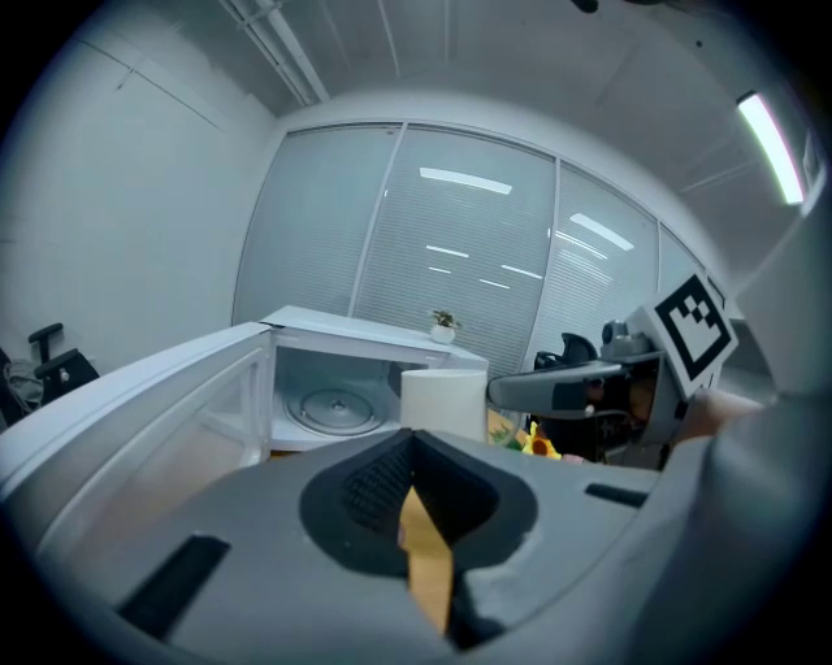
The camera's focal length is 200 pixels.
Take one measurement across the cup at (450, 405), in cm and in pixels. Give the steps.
Actual size ≈ 7.1 cm
Edge pixels: (401, 405), (485, 405)
Size in pixels = 485 - 401 = 84 px
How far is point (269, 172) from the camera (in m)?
1.13
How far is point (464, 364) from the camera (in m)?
0.40
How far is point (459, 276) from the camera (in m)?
1.09
